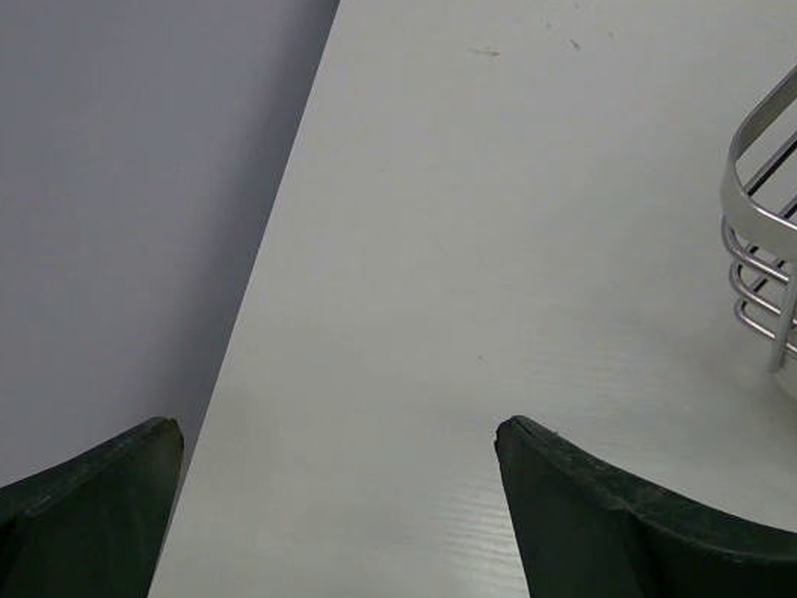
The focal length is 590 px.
How far must I translate sideways so my jaws align with the dish rack at (779,236)?
Right by 0.105 metres.

How far must I push the gripper forward so the fingertips line up with the dish rack at (779,236)?
0.027 metres.

